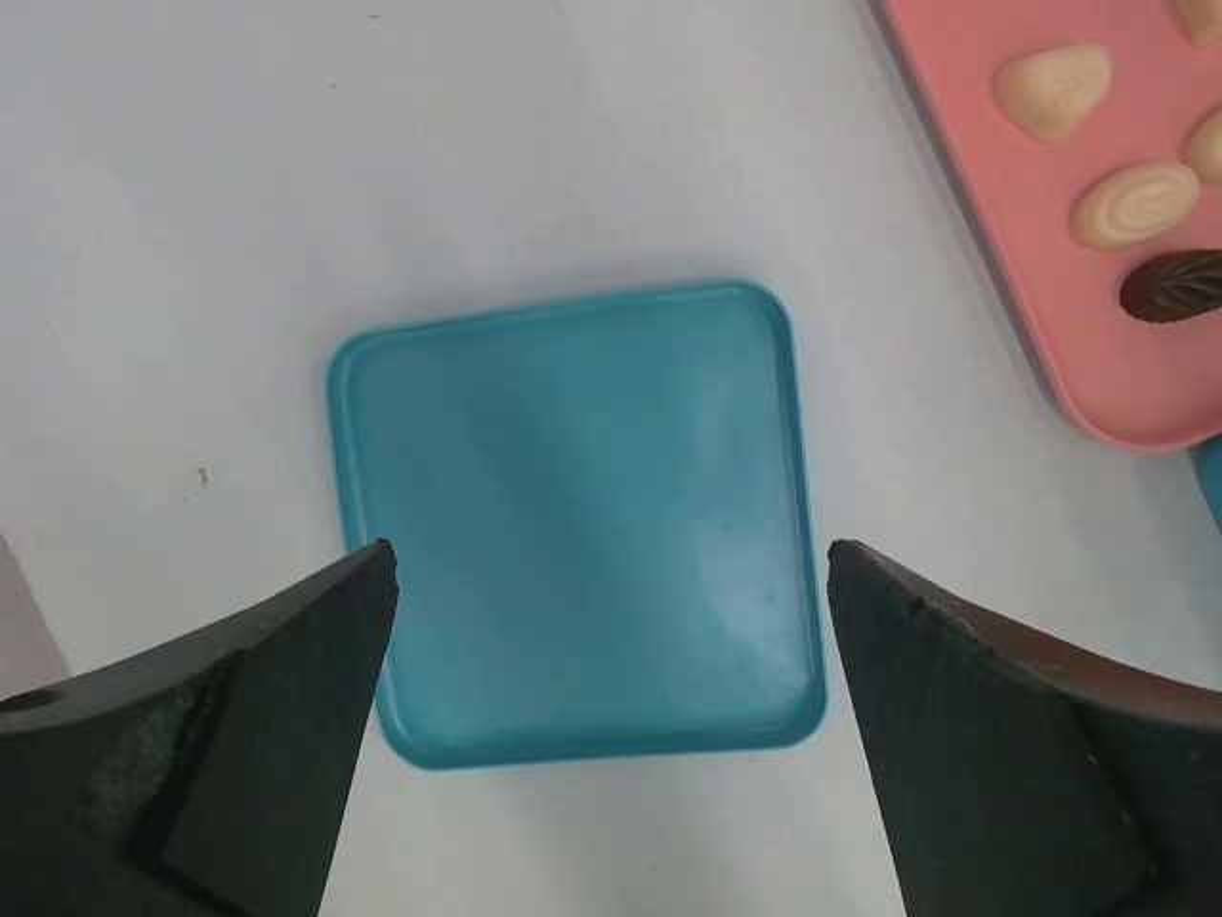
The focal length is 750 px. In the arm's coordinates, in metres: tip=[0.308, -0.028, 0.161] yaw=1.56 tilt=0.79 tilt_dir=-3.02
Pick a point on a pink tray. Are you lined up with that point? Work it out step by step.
Pink tray: at (1012, 209)
Spot straight below the gripper: (663, 470)
Offset right in the image ≈ 0.129 m
Offset up in the image ≈ 0.097 m
Image right, in the arm's axes = (cos(yaw), sin(yaw)) = (cos(1.56), sin(1.56)) = (0.011, 1.000)
Image up, in the arm's axes = (-sin(yaw), cos(yaw)) = (-1.000, 0.011)
Move = offset right · image right + offset up · image up = 0.129 · (0.011, 1.000) + 0.097 · (-1.000, 0.011) = (-0.096, 0.130) m
Goal = tip + move = (0.308, -0.028) + (-0.096, 0.130) = (0.212, 0.102) m
Length of the move = √((-0.096)² + 0.130²) = 0.162 m
Lined up (within 0.02 m)? 0.162 ≥ 0.02, so no
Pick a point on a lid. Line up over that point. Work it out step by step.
Lid: at (583, 518)
Spot straight below the gripper: (663, 470)
Offset right in the image ≈ -0.033 m
Offset up in the image ≈ -0.020 m
Image right, in the arm's axes = (cos(yaw), sin(yaw)) = (cos(1.56), sin(1.56)) = (0.011, 1.000)
Image up, in the arm's axes = (-sin(yaw), cos(yaw)) = (-1.000, 0.011)
Move = offset right · image right + offset up · image up = -0.033 · (0.011, 1.000) + (-0.020) · (-1.000, 0.011) = (0.020, -0.033) m
Goal = tip + move = (0.308, -0.028) + (0.020, -0.033) = (0.328, -0.061) m
Length of the move = √(0.020² + (-0.033)²) = 0.039 m
Lined up already (within 0.02 m)? 0.039 ≥ 0.02, so no
